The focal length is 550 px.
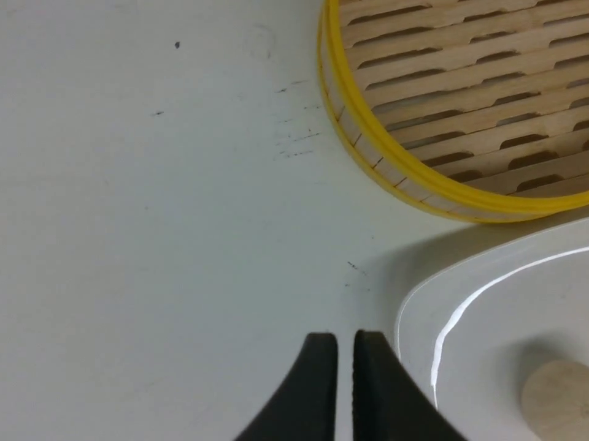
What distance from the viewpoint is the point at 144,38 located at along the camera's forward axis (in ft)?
1.188

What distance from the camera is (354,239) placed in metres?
0.355

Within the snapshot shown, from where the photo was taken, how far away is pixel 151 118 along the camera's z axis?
0.357 m

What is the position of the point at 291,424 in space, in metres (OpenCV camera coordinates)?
(0.000, 0.029, 0.079)

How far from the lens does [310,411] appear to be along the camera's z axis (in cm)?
8.3

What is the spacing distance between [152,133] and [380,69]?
0.147 meters

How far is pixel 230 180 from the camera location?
0.355 metres

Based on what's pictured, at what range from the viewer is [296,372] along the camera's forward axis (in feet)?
0.313

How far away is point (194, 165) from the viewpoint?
1.165 ft

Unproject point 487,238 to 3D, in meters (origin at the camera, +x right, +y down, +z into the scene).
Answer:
(0.127, 0.012, 0.359)

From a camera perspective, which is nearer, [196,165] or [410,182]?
[410,182]

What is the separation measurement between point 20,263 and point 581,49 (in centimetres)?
37.2

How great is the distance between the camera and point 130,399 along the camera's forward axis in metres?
0.339

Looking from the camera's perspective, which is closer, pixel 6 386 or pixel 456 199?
pixel 456 199

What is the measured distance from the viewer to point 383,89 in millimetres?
336

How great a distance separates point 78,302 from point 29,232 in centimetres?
5.2

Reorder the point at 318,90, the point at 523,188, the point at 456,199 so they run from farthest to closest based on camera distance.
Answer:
the point at 318,90, the point at 523,188, the point at 456,199

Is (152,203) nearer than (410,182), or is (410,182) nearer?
(410,182)

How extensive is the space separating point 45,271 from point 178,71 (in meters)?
0.148

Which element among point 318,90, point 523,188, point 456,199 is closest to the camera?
point 456,199

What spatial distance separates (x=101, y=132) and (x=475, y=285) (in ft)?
0.834

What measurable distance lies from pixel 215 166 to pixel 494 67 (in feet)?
0.612

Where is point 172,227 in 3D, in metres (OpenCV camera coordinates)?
(-0.076, 0.004, 0.350)
